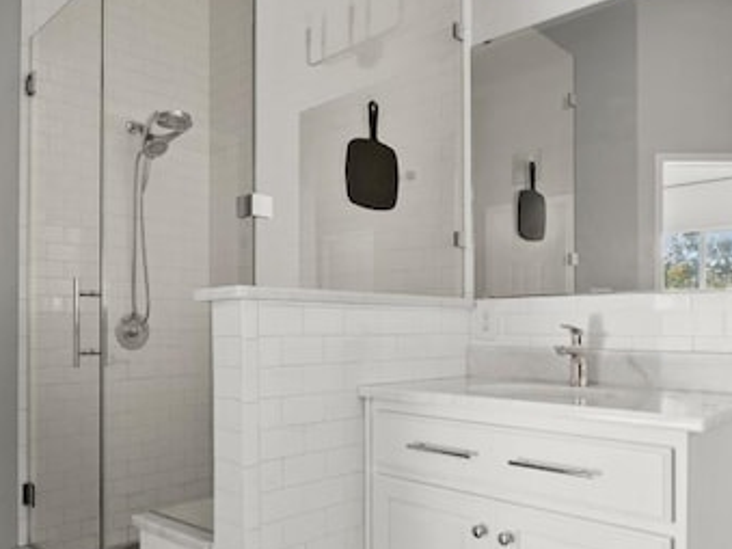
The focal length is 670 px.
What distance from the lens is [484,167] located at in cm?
244

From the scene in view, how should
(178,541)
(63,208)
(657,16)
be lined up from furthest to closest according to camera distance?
(63,208)
(657,16)
(178,541)

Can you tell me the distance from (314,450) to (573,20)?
1543 mm

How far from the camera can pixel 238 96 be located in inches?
71.1

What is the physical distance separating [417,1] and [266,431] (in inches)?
62.0

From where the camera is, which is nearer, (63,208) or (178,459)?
(178,459)

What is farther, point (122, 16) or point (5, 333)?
point (5, 333)

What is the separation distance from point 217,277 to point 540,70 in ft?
4.17

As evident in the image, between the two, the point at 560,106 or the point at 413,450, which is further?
the point at 560,106

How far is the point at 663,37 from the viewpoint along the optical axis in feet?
6.72

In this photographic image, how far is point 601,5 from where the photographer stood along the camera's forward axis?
218cm

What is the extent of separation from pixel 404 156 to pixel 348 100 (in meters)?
0.29

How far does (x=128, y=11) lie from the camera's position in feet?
7.11

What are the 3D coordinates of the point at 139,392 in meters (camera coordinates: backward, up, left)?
(-2.01, -0.37, 0.71)

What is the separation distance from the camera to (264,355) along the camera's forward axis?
160 centimetres

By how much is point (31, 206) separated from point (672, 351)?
7.84ft

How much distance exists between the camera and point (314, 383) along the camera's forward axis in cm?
173

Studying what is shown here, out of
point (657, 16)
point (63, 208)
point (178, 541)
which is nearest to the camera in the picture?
point (178, 541)

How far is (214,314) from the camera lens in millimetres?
1646

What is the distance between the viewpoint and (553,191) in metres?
2.25

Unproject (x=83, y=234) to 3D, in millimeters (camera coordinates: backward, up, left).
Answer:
(-2321, 142, 1015)

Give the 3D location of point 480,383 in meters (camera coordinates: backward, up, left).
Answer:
(-2.14, -0.35, -0.35)

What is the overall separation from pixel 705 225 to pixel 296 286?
42.7 inches
